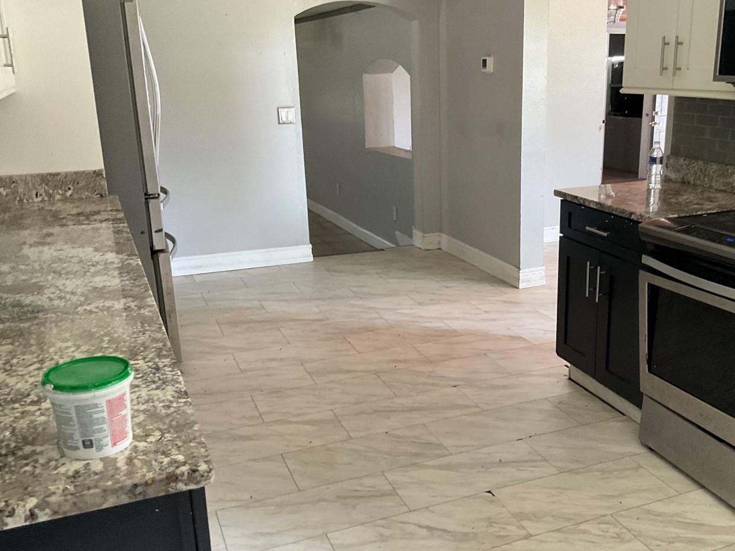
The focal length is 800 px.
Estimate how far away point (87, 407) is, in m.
1.239
